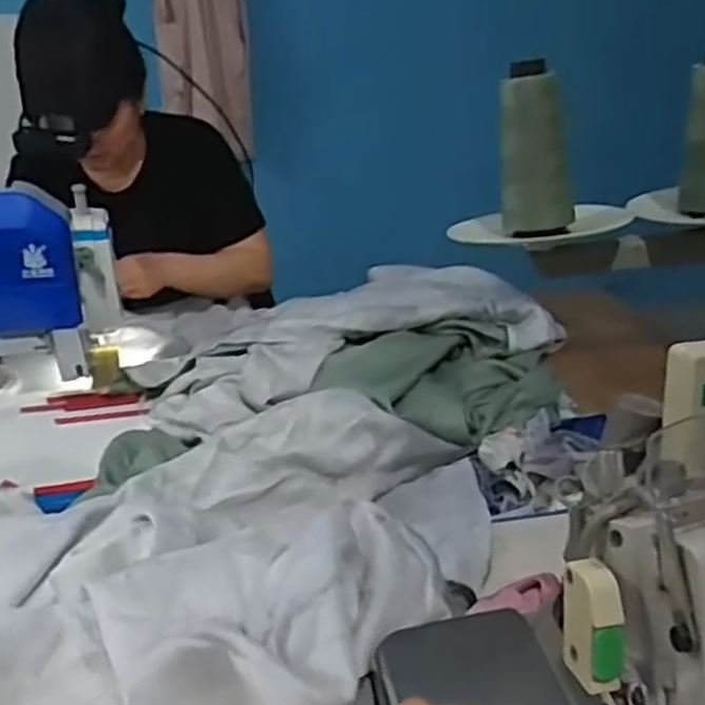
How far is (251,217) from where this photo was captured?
1532mm

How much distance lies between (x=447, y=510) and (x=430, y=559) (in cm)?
25.2

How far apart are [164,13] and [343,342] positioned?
174.0 cm

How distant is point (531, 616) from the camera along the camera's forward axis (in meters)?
0.47

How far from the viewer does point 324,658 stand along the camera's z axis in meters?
0.43

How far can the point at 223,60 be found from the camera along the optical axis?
2.44 m

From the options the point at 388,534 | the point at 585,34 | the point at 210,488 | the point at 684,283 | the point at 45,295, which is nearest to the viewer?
the point at 388,534

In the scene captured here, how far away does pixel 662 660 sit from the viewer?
0.33 metres

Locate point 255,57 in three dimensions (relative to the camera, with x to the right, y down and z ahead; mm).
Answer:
(-285, -883, 2565)

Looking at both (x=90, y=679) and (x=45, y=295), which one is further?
(x=45, y=295)

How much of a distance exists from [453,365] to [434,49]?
4.223 ft

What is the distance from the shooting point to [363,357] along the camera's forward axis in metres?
1.04

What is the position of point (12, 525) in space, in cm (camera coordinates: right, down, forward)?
(-27.2, 14.0, 68.5)

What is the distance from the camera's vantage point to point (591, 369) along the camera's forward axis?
1.10m

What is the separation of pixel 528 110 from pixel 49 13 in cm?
93.9

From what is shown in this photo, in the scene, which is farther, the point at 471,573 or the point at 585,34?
the point at 585,34

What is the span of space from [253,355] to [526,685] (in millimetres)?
643

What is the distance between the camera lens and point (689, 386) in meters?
0.38

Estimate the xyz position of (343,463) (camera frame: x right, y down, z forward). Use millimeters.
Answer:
(-9, 117, 868)

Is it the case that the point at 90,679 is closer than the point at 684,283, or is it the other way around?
the point at 90,679

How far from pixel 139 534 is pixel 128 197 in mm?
955

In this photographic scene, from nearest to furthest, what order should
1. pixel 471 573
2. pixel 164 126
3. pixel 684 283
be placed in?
1. pixel 471 573
2. pixel 684 283
3. pixel 164 126

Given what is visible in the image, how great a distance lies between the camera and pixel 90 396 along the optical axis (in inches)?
44.08
